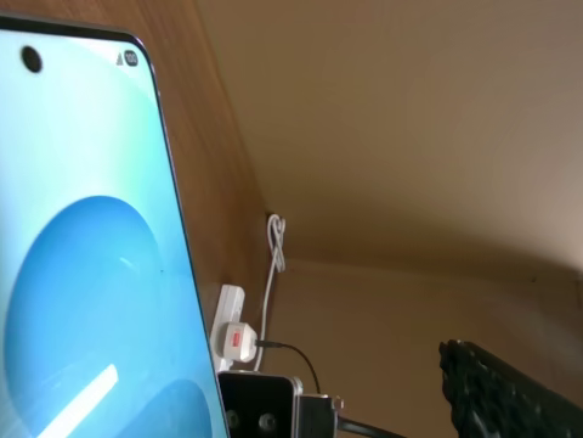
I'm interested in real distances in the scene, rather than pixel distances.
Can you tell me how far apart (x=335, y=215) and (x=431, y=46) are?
0.401m

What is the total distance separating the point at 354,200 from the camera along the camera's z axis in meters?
0.711

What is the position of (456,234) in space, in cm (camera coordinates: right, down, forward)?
(32.8, 3.0, 77.9)

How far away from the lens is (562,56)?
409 mm

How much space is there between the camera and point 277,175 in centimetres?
67.7

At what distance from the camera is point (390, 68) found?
0.445 m

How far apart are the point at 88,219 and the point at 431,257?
2.961ft

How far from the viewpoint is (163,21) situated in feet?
1.162

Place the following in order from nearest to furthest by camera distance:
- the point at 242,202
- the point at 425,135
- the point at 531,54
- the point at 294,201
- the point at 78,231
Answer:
the point at 78,231 < the point at 531,54 < the point at 425,135 < the point at 242,202 < the point at 294,201

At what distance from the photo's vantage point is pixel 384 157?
0.595m

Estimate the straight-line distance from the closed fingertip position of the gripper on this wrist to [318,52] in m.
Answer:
0.409

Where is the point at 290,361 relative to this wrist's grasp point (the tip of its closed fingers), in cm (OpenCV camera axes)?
(-0.1, 28.4, 78.2)

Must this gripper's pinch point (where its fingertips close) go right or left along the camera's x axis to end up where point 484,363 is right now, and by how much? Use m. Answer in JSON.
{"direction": "right", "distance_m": 0.040}

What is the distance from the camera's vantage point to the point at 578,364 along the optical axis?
83.3cm

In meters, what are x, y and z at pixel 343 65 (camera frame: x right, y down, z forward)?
(0.059, -0.176, 0.450)

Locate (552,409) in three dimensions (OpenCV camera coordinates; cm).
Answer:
(4.2, 3.1, 6.2)

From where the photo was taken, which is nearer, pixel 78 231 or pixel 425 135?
pixel 78 231

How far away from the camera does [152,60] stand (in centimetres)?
34.5

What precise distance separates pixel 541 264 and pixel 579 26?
0.641 meters

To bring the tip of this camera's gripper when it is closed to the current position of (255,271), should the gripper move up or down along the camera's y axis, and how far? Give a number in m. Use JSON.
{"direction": "down", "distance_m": 0.068}

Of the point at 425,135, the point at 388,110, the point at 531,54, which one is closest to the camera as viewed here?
the point at 531,54

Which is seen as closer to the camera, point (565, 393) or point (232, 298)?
point (232, 298)

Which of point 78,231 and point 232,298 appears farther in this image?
point 232,298

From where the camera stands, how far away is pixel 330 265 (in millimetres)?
980

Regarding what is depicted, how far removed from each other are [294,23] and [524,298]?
83.0 cm

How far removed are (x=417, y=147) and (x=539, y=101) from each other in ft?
0.520

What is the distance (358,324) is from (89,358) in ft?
2.924
